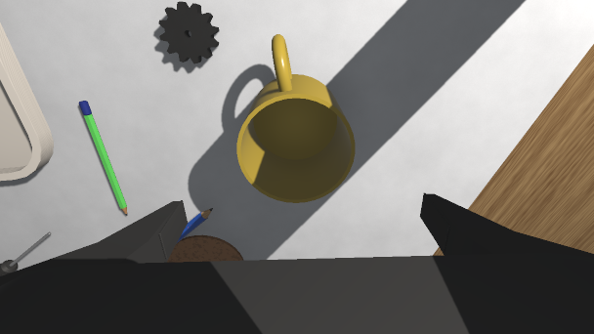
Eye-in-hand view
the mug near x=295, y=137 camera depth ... 12 inches
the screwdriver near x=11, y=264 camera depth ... 14 inches
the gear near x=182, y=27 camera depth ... 10 inches
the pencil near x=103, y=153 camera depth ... 12 inches
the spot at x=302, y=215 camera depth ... 14 inches
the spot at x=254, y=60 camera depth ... 11 inches
